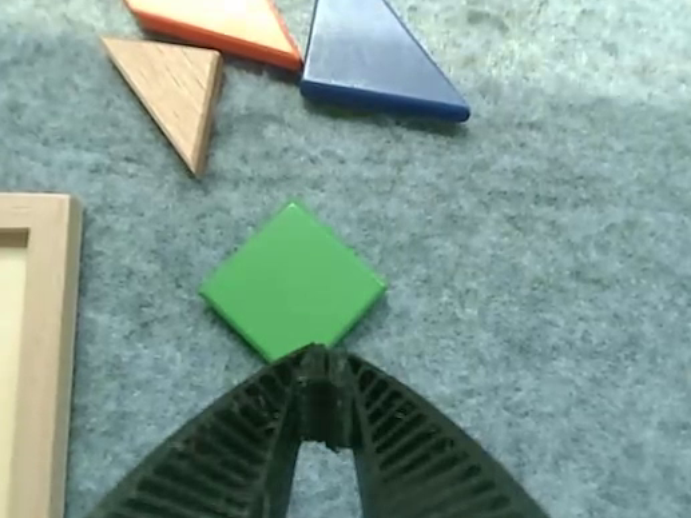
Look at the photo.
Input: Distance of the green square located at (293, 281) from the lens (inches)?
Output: 6.2
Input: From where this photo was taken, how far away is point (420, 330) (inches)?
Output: 6.5
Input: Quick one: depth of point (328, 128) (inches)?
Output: 6.8
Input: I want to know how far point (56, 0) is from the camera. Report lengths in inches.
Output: 7.0
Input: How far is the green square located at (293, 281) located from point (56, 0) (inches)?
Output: 4.3
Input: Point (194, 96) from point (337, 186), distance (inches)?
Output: 1.8
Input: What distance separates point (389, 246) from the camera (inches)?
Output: 6.7
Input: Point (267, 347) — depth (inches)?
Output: 6.1
